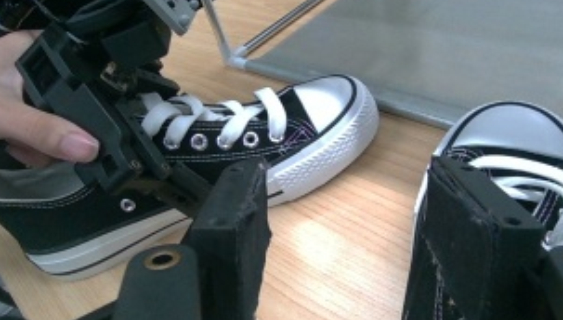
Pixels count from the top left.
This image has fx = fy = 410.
Taking point <249, 198> as the reference, point <0, 97> is farther away by 14 centimetres.
Point <246, 129> appears at a camera distance of 25 centimetres.
The distance from the camera to point <274, 8> is 51 centimetres.
